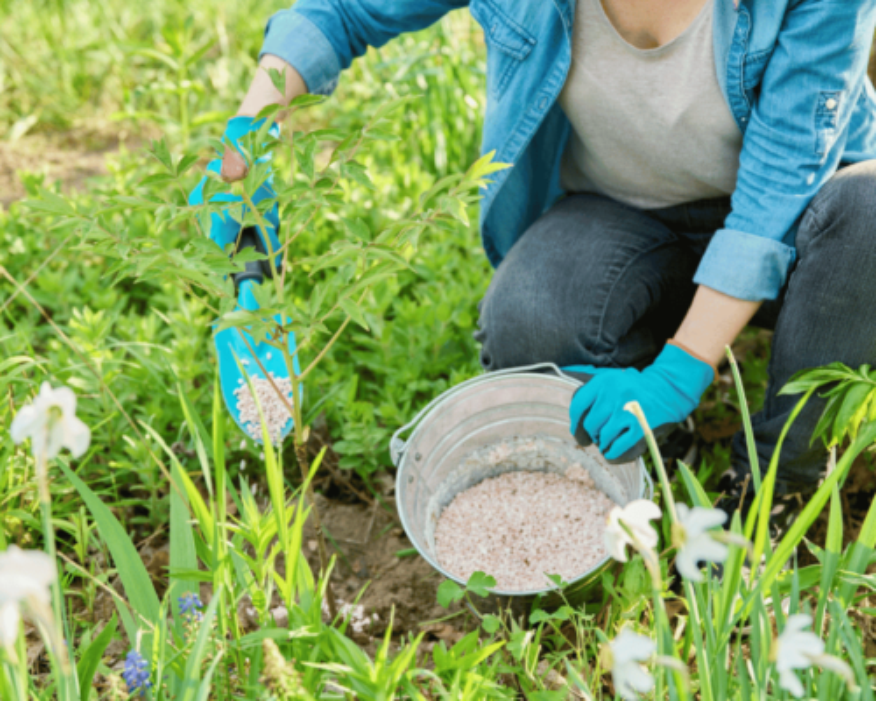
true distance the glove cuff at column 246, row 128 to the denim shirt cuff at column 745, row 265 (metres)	0.539
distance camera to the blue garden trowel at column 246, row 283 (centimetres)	130.5
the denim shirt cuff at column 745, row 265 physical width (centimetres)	9.2
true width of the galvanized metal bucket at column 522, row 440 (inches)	10.8
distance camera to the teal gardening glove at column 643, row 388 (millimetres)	1238
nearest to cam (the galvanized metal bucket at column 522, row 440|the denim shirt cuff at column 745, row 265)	denim shirt cuff
